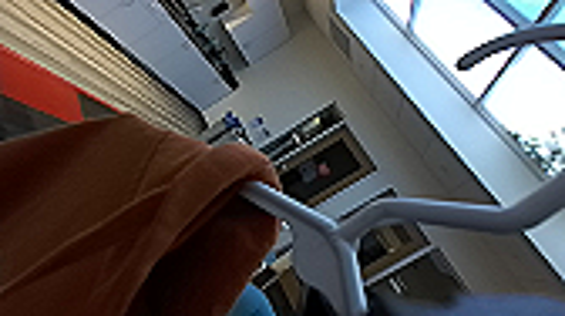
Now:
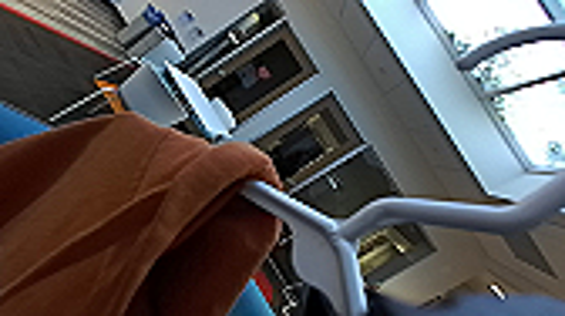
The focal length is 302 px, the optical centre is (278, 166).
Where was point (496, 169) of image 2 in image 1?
out of view
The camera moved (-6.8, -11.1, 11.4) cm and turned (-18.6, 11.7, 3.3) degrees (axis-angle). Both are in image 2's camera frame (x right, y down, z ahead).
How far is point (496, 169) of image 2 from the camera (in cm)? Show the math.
Match in image 1: out of view, so can't triangulate
Depth: about 307.1 cm
